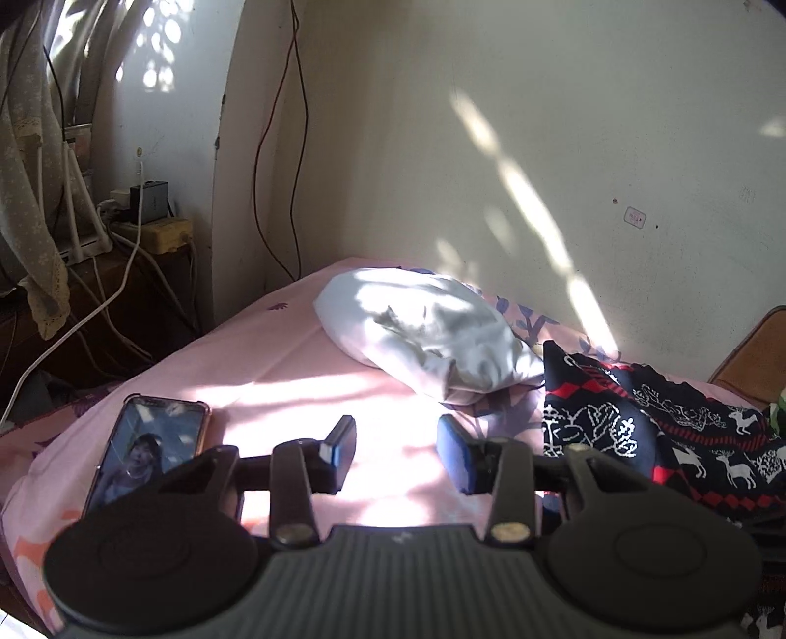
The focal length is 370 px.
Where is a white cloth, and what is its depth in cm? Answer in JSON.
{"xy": [424, 329], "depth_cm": 34.0}
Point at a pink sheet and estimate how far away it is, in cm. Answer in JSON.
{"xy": [274, 380], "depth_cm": 30.3}
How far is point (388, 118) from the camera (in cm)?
47.7
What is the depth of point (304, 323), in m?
0.385
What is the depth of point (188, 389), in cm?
27.0
